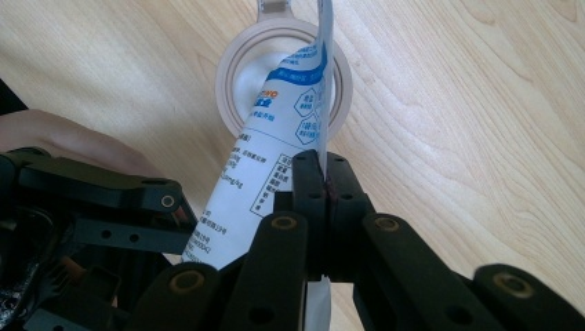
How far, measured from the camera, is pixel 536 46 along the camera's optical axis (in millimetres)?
270

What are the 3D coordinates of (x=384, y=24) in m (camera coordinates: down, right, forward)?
(-0.123, 0.080, 0.259)

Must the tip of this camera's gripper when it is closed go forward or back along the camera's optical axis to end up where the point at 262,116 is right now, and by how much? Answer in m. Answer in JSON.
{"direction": "forward", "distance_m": 0.026}

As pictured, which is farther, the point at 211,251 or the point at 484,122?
the point at 484,122

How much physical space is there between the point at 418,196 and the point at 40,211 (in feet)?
0.889

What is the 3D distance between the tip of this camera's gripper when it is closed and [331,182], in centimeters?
2.2

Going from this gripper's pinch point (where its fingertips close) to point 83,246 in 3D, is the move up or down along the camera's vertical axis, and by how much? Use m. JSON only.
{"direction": "down", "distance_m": 0.026}

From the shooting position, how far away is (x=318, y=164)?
0.354 feet

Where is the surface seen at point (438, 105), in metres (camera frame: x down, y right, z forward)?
(-0.054, 0.132, 0.271)

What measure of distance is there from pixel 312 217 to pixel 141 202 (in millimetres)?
76

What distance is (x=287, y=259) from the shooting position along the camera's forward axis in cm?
6.0

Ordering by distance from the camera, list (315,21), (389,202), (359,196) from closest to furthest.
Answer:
1. (359,196)
2. (315,21)
3. (389,202)

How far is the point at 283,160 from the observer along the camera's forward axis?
130mm

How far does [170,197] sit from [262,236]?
0.234 ft

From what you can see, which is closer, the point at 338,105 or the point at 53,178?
the point at 53,178

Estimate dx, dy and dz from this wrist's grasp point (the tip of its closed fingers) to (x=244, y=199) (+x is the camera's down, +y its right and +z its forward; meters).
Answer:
(0.007, -0.028, 0.011)

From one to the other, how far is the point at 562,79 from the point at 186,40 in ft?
1.112

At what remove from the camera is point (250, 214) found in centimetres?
12.0

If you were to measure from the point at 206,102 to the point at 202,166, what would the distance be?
55 mm

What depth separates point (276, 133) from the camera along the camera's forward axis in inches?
5.28

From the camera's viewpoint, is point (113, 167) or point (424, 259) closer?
point (424, 259)

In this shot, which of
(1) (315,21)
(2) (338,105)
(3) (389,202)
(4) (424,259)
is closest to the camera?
(4) (424,259)

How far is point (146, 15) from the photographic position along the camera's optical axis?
247 millimetres

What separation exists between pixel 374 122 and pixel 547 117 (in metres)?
0.165

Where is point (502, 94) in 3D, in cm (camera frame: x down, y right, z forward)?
(-6.5, 19.3, 27.3)

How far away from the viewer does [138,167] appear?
6.03 inches

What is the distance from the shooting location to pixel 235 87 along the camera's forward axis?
17.1 centimetres
